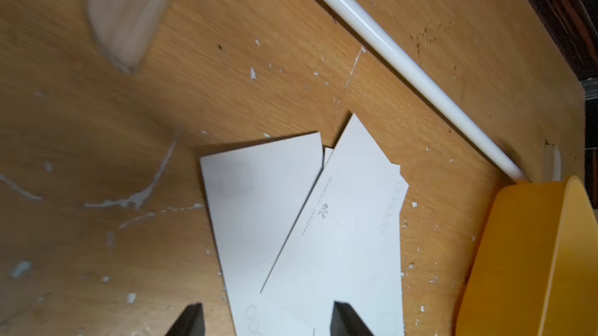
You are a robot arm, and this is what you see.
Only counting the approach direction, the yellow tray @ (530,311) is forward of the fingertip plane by 8.6 cm.
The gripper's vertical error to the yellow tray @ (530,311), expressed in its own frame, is 11.5 cm down.
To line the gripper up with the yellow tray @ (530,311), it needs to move 23.0 cm right.
